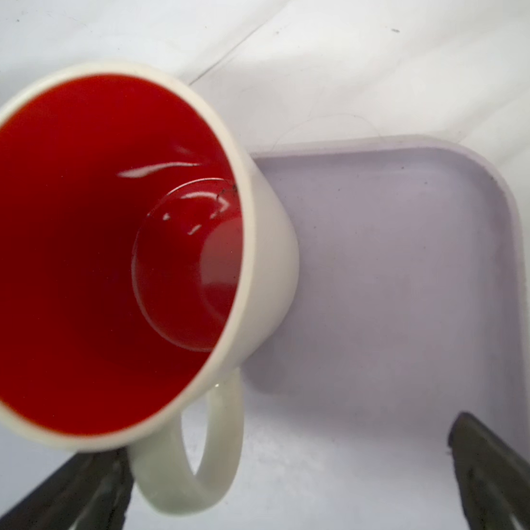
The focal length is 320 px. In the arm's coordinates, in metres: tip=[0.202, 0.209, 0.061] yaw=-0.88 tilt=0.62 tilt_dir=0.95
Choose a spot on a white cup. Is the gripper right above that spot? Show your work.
White cup: at (180, 490)
Spot straight below the gripper: (307, 384)
Gap right in the image ≈ -0.027 m
Gap up in the image ≈ -0.013 m
Image right, in the arm's axes = (cos(yaw), sin(yaw)) = (cos(-0.88), sin(-0.88)) = (0.637, -0.771)
Image up, in the arm's axes = (-sin(yaw), cos(yaw)) = (0.771, 0.637)
Move = gap right × image right + gap up × image up = -0.027 × (0.637, -0.771) + (-0.013) × (0.771, 0.637) = (-0.027, 0.013) m
New position = tip + move = (0.202, 0.209) + (-0.027, 0.013) = (0.175, 0.222) m
Distance to move = √((-0.027)² + 0.013²) = 0.030 m
Lined up (within 0.02 m)? 0.030 ≥ 0.02, so no
